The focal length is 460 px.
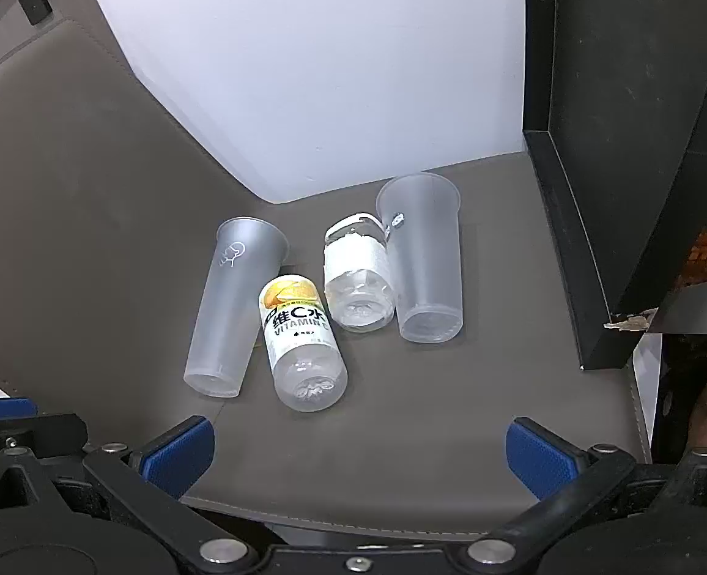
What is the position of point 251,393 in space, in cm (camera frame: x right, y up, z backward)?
(-9.9, -10.1, -42.3)

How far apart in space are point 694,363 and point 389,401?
1.386 ft

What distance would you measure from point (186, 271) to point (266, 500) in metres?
0.305

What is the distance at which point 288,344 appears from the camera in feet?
1.259

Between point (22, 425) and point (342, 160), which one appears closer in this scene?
point (22, 425)

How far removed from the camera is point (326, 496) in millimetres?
343

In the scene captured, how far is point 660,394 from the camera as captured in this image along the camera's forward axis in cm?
48.6

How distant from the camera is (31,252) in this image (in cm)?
33.3

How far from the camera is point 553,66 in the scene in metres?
0.422

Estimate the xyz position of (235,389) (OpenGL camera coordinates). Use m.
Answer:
(-0.113, -0.096, -0.416)

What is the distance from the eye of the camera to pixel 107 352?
1.324ft

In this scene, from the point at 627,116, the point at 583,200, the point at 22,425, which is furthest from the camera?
the point at 583,200

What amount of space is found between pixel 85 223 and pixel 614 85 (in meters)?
0.498

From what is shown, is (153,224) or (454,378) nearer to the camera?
(454,378)

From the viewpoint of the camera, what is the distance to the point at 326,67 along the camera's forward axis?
478mm

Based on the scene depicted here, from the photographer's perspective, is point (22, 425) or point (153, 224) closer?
point (22, 425)

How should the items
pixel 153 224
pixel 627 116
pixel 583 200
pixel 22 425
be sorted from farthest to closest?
pixel 153 224, pixel 583 200, pixel 627 116, pixel 22 425

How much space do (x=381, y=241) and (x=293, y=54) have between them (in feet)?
0.797

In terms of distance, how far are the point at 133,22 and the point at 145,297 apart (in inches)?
13.49

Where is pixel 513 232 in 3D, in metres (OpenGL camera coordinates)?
(0.163, 0.058, -0.444)

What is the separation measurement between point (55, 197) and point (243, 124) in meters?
0.256

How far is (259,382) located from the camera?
43.0cm

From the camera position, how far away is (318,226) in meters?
0.572
